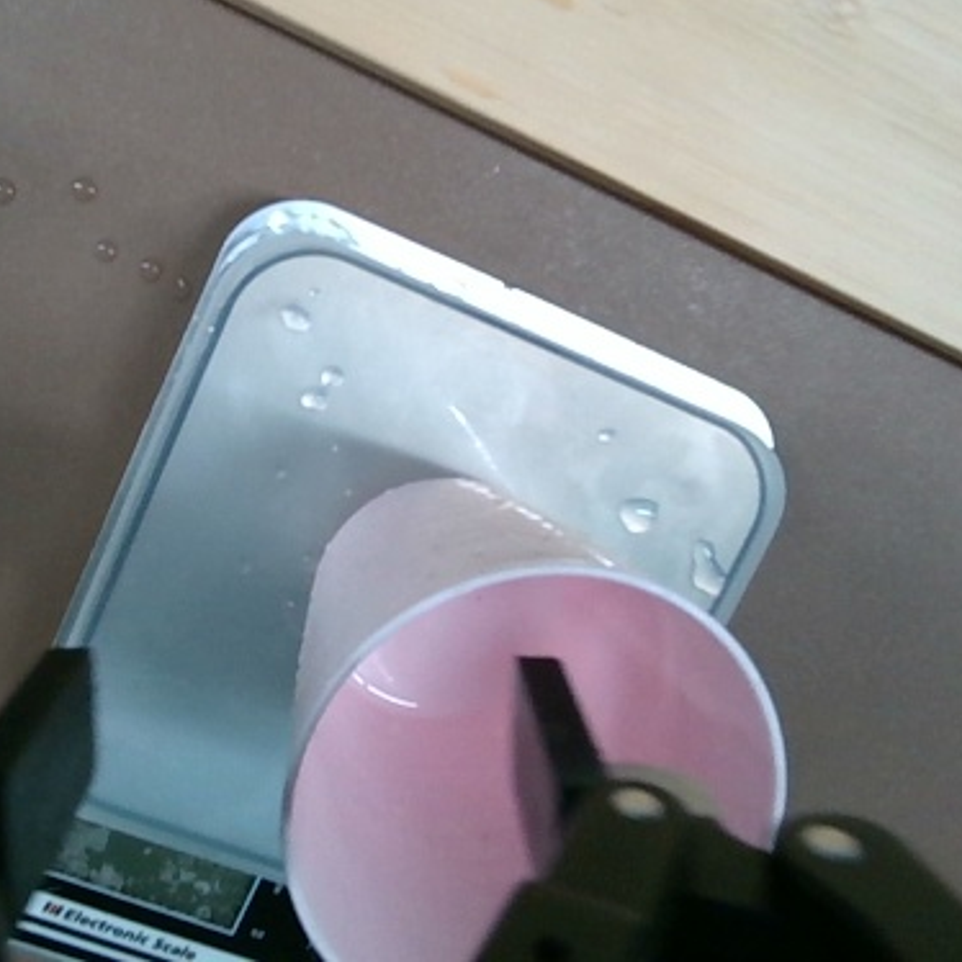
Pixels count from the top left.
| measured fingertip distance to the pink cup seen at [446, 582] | 40 millimeters |
